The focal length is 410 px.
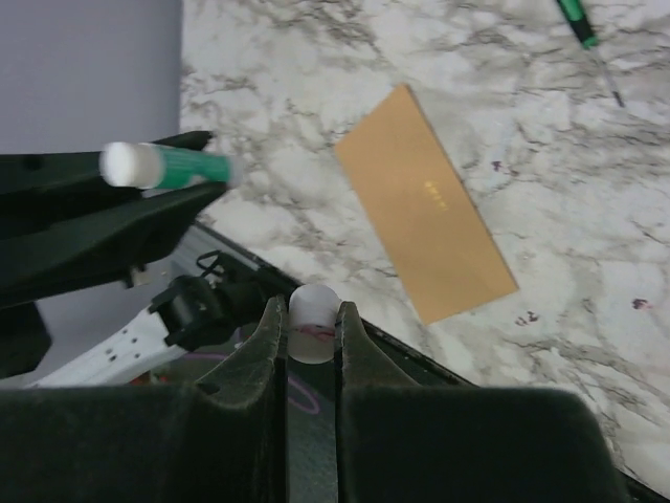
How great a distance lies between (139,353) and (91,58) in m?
0.43

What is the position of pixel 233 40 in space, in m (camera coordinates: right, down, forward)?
(-0.138, -0.284, 0.540)

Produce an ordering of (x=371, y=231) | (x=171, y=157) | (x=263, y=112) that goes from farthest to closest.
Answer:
(x=263, y=112)
(x=371, y=231)
(x=171, y=157)

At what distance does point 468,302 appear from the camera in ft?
1.30

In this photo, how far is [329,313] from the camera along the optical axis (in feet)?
0.45

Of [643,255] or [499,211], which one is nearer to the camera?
[643,255]

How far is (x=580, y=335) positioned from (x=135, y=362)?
0.46 metres

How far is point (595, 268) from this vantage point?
32.0 centimetres

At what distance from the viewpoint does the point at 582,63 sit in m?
0.30

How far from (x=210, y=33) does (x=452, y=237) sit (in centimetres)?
44.7

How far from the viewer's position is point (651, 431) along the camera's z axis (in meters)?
0.32

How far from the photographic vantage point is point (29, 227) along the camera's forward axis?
190 millimetres

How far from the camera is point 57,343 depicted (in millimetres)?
703

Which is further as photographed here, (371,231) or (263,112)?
(263,112)

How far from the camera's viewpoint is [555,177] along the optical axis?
0.33 m

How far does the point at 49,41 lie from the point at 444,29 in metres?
0.52

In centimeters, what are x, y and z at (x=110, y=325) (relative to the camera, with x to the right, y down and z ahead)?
(-43.0, 13.4, 76.9)
